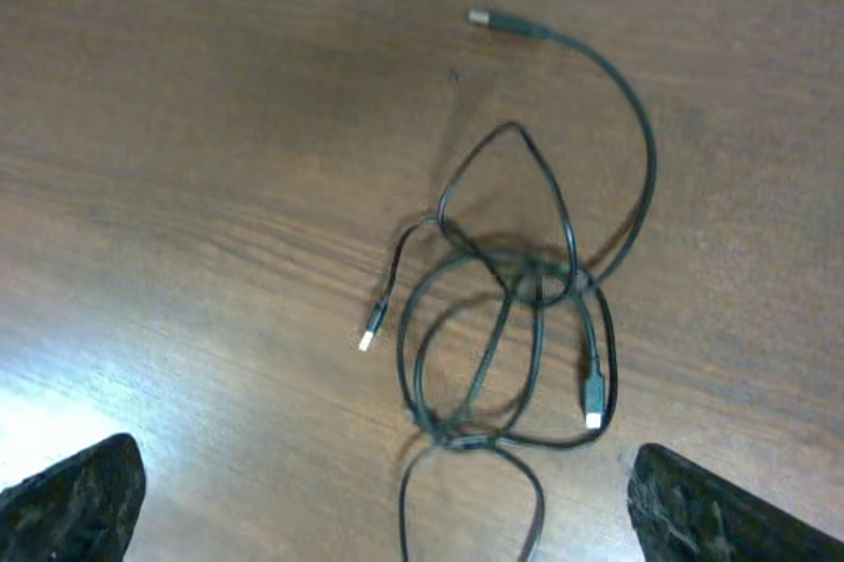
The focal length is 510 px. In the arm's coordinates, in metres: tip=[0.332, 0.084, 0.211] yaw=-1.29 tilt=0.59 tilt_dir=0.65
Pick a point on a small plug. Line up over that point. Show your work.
Small plug: pixel (594, 381)
Where the gripper would land: (477, 380)
Error right in the picture ~ 0.066 m
Error up in the picture ~ 0.002 m
Picture right, in the arm's axes = (cos(yaw), sin(yaw)) = (cos(-1.29), sin(-1.29)) = (0.277, -0.961)
Picture up, in the arm's axes = (-sin(yaw), cos(yaw)) = (0.961, 0.277)
Move = error right * picture right + error up * picture up = 0.066 * (0.277, -0.961) + 0.002 * (0.961, 0.277) = (0.020, -0.063) m
Goal = tip + move = (0.332, 0.084) + (0.020, -0.063) = (0.352, 0.021) m
Length of the move = sqrt(0.020**2 + (-0.063)**2) = 0.066 m
Lined up before the move (within 0.02 m)? 0.066 >= 0.02, so no
